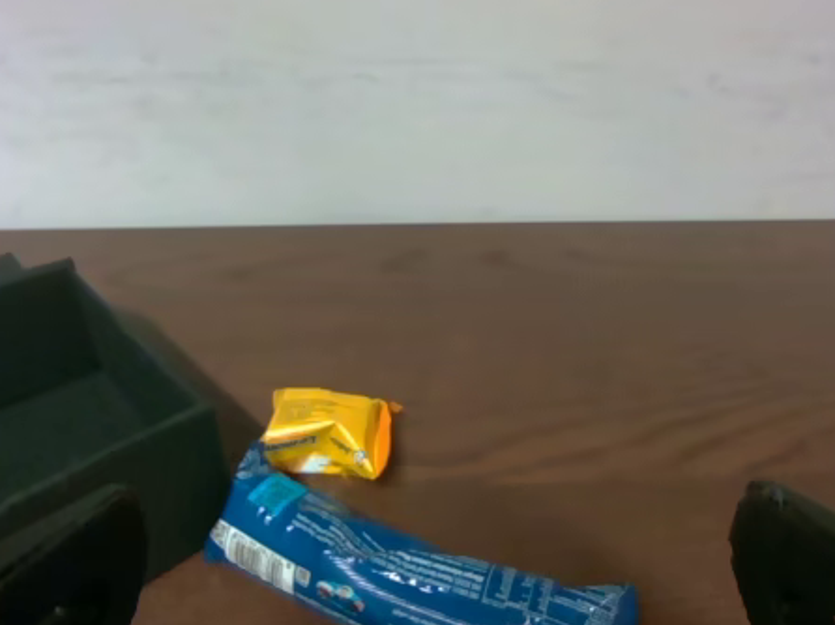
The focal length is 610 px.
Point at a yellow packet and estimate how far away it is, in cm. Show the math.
Location: (324, 438)
Opposite edges: (270, 424), (389, 444)
Size in pixels = √((389 - 270)² + (444 - 424)²) = 121 px
True size ≈ 6.1 cm
Distance = focal length · true size / size in pixels = 610 · 6.1 / 121 = 30.8 cm
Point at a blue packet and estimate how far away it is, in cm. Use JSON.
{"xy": [412, 595], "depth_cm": 22.2}
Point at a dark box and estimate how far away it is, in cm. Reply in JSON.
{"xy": [14, 405], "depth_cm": 36.7}
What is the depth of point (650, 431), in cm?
35.1
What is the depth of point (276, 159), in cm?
58.1
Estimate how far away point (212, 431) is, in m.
0.256
